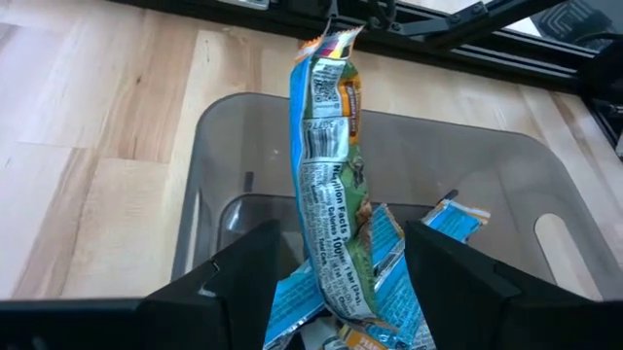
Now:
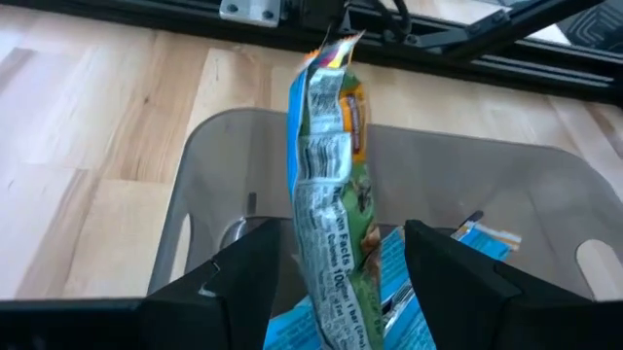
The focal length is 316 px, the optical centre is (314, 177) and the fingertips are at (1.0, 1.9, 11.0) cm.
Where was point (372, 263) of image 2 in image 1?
[364, 232]
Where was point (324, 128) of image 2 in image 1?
[325, 113]
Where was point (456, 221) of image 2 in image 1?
[433, 199]
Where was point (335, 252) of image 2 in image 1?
[334, 222]
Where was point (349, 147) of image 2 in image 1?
[347, 130]
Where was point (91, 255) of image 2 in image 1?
[95, 230]
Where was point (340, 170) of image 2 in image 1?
[338, 151]
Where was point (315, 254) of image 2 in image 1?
[317, 224]
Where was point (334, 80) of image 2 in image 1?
[335, 69]
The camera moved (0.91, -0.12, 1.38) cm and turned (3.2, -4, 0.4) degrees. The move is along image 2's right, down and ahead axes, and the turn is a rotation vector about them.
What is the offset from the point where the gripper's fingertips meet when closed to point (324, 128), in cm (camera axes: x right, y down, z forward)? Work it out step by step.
Match in image 1: (325, 113)
Lens distortion: small
Corrected for the turn = (325, 113) rotated by (-3.2, 4, -0.4) degrees = (347, 131)
Disparity in x = 347 - 324 = 23 px
Pixels from centre = 347 - 314 = 33 px
Depth = (focal length * move right - pixels from centre * move ahead) / disparity = (316 * 0.91 - 33 * 1.38) / 23 = (287.56 - 45.54) / 23 = 242.02 / 23 = 10.5 cm
Right of the camera = (x - centre x) * depth / focal length = (324 - 314) * 10.5 / 316 = 0.3 cm
Down from the camera = (y - centre y) * depth / focal length = (128 - 177) * 10.5 / 316 = -1.6 cm
From the fingertips = (right, down, depth) - fingertips = (0.3, -1.6, 10.5) - (1.0, 1.9, 11.0) = (-0.7, -3.5, -0.5) cm
Between the fingers? no
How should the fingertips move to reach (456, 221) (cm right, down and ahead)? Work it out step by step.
Match in image 1: (433, 199)
Lens distortion: small
Corrected for the turn = (433, 199) rotated by (-3.2, 4, -0.4) degrees = (460, 217)
Disparity in x = 460 - 456 = 4 px, too small to triangulate
Depth by eye ~ 21.5 cm
Right of the camera = (x - centre x) * depth / focal length = (456 - 314) * 21.5 / 316 = 9.7 cm
Down from the camera = (y - centre y) * depth / focal length = (221 - 177) * 21.5 / 316 = 3.0 cm
From the fingertips = (right, down, depth) - fingertips = (9.7, 3.0, 21.5) - (1.0, 1.9, 11.0) = (8.7, 1.1, 10.5) cm
Between the fingers? no
